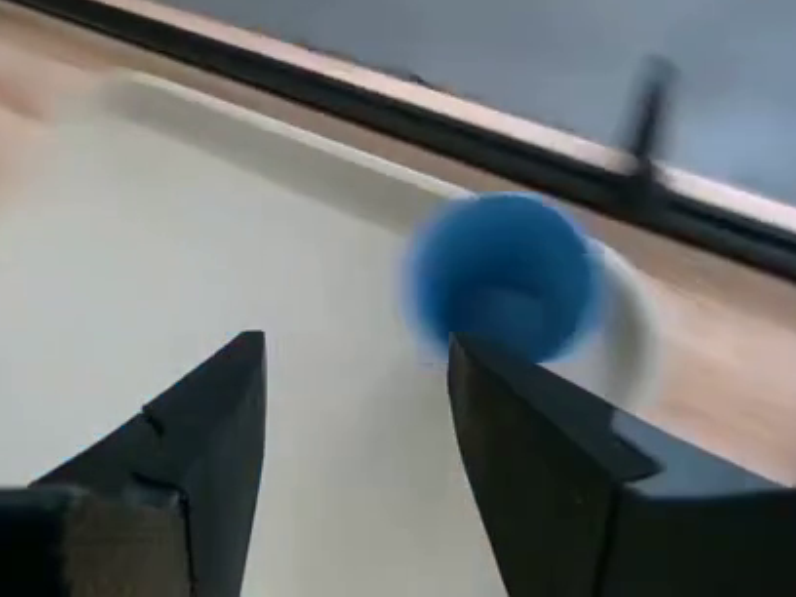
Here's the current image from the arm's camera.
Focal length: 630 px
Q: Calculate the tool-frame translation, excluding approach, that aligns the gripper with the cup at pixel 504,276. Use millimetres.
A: Right by 98 mm / down by 82 mm.
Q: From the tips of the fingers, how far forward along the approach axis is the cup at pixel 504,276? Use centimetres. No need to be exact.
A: 22 cm.
